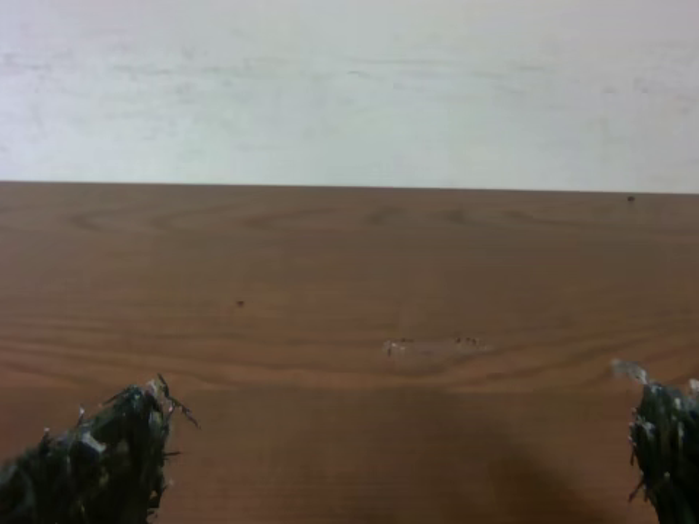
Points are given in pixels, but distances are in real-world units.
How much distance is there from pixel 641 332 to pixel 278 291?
0.304 meters

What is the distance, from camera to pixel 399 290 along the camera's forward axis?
419mm

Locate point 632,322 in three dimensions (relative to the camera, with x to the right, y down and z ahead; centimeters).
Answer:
(23.4, 5.0, 37.2)

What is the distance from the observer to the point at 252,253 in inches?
18.87

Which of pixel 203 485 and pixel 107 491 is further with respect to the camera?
pixel 203 485

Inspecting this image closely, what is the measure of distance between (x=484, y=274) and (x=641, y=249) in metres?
0.182

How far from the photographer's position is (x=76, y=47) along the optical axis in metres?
0.556

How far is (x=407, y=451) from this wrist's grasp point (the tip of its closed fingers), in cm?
20.2

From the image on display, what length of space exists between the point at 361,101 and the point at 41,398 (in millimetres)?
425

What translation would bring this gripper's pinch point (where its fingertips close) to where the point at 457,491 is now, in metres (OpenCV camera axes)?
(0.052, 0.093, 0.162)

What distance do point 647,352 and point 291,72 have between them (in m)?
0.461

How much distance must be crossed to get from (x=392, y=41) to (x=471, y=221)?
221 mm

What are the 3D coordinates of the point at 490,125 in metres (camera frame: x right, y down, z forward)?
(0.172, -0.166, 0.563)

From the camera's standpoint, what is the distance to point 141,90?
1.884 feet

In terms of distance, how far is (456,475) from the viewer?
26.5cm

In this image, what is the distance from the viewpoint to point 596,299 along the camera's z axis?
0.400 meters

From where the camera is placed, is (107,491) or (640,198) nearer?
(107,491)

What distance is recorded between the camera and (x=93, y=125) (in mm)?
600

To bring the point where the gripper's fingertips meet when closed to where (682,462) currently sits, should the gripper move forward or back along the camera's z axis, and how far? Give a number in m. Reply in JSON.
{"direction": "back", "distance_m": 0.020}

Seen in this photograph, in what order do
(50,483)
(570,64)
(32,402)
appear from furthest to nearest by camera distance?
(570,64), (32,402), (50,483)

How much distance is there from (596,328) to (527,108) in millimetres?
300

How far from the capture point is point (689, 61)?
50.8cm

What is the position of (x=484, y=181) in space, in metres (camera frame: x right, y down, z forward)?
(0.175, -0.104, 0.598)

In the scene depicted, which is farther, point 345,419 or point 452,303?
point 452,303

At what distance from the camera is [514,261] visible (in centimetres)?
45.5

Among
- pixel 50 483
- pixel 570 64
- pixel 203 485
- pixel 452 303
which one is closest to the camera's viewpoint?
pixel 50 483

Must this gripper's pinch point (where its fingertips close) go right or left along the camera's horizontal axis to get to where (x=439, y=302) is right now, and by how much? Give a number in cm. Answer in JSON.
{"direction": "right", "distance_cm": 7.0}
